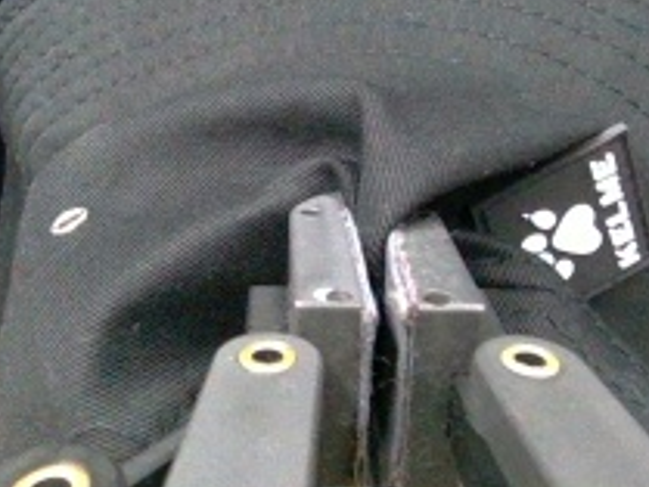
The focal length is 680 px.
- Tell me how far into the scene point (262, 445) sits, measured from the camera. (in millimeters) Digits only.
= 62
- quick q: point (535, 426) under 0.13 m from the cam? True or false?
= True
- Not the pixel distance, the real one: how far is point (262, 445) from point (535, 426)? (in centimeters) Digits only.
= 2.5
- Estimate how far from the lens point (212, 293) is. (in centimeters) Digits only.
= 10.4
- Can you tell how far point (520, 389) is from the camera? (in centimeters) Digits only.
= 6.9
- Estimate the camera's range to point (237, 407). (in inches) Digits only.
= 2.6
